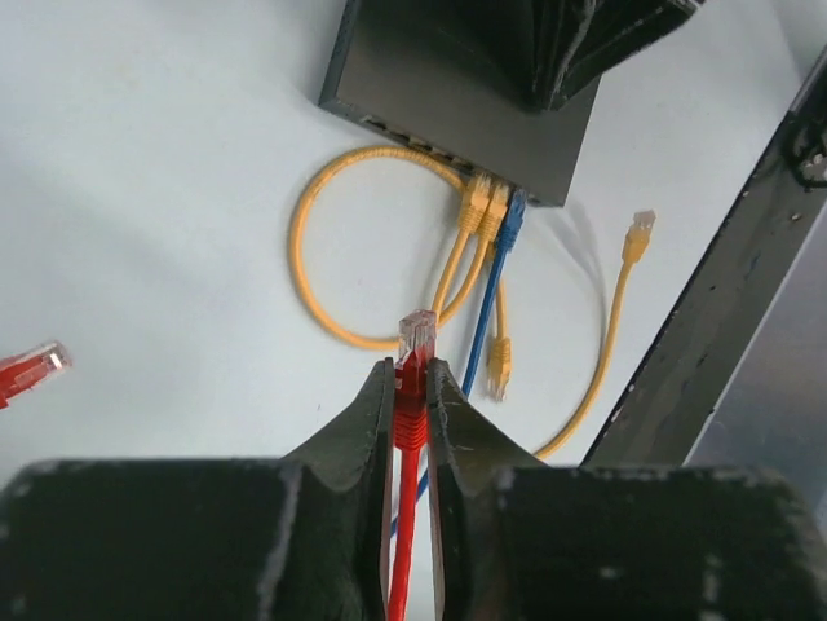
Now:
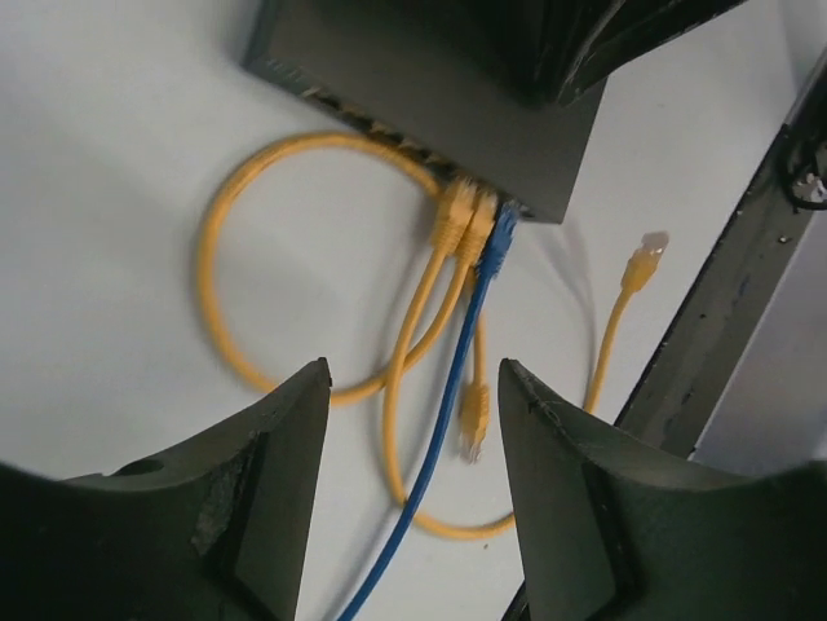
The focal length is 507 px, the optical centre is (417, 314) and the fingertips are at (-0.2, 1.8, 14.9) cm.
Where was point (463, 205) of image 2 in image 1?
[481, 194]
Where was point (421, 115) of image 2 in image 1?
[446, 129]
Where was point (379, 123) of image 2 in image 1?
[414, 138]
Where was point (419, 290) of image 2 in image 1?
[449, 261]
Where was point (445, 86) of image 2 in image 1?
[463, 106]
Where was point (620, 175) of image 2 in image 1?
[620, 165]
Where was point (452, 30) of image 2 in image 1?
[467, 64]
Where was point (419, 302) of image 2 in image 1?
[449, 270]
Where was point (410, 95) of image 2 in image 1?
[436, 115]
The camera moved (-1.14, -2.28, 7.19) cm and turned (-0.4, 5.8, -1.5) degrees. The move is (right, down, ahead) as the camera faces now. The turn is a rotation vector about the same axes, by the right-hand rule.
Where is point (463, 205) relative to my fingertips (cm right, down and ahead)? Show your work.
In image 1: (481, 194)
Lens distortion: small
Without the rotation = (481, 194) rotated by (0.4, -5.8, 1.5) degrees = (433, 192)
Disparity in x = 433 - 463 = -30 px
Pixels from centre = 433 - 417 = 16 px
Depth = (focal length * move right - pixels from centre * move ahead) / disparity = (507 * (-1.14) - 16 * 7.19) / (-30) = (-577.98 - 115.04) / (-30) = -693.02 / (-30) = 23.1 cm
Right of the camera = (x - centre x) * depth / focal length = (463 - 417) * 23.1 / 507 = 2.1 cm
Down from the camera = (y - centre y) * depth / focal length = (205 - 314) * 23.1 / 507 = -5.0 cm
Offset = (right, down, depth) - fingertips = (2.1, -5.0, 23.1) - (-0.2, 1.8, 14.9) = (2.3, -6.8, 8.2) cm
If I closed now, would that point be between the fingertips? no
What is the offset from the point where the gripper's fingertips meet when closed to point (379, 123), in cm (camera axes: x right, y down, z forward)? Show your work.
In image 1: (414, 138)
Lens distortion: small
Without the rotation = (414, 138) rotated by (0.4, -5.8, 1.5) degrees = (367, 132)
Disparity in x = 367 - 379 = -12 px
Pixels from centre = 367 - 417 = -50 px
Depth = (focal length * move right - pixels from centre * move ahead) / disparity = (507 * (-1.14) - (-50) * 7.19) / (-12) = (-577.98 - (-359.5)) / (-12) = -218.48 / (-12) = 18.2 cm
Right of the camera = (x - centre x) * depth / focal length = (379 - 417) * 18.2 / 507 = -1.4 cm
Down from the camera = (y - centre y) * depth / focal length = (123 - 314) * 18.2 / 507 = -6.9 cm
Offset = (right, down, depth) - fingertips = (-1.4, -6.9, 18.2) - (-0.2, 1.8, 14.9) = (-1.2, -8.7, 3.3) cm
If I closed now, would that point be between the fingertips? no
